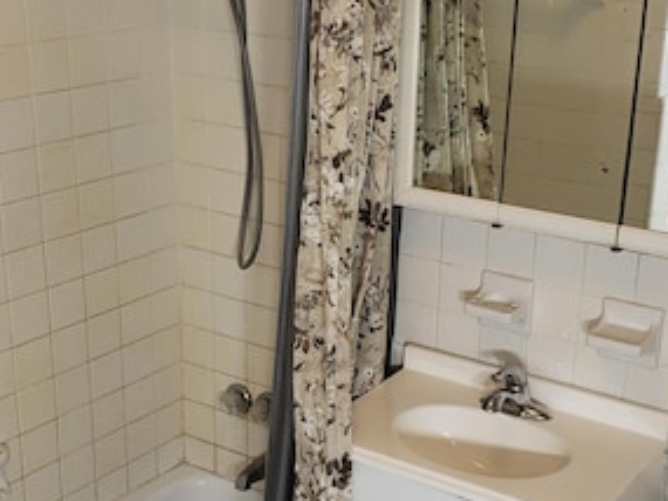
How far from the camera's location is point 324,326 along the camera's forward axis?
209 cm

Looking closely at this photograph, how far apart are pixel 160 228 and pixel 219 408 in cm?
48

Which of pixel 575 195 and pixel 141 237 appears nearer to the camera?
pixel 575 195

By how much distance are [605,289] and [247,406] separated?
0.96 metres

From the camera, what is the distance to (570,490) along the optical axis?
6.44 ft

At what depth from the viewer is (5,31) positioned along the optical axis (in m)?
2.26

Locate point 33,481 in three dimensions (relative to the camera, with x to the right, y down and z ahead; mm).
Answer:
(-676, 522, 2529)

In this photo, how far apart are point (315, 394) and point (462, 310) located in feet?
1.37

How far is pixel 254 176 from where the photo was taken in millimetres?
2547

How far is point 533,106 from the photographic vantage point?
83.5 inches

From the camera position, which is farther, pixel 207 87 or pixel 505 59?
pixel 207 87

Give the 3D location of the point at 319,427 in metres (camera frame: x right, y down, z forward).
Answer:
(-0.03, 0.33, 2.10)

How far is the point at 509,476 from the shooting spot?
219 centimetres

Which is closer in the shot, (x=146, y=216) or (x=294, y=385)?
(x=294, y=385)

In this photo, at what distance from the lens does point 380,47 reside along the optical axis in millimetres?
2068

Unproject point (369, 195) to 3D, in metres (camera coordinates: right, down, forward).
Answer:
(0.07, -0.11, 2.17)

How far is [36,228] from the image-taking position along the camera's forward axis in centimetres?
240

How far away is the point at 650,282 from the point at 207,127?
1096 mm

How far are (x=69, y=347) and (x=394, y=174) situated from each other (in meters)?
0.87

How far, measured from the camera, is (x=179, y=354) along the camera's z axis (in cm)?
285

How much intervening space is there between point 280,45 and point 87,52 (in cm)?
41
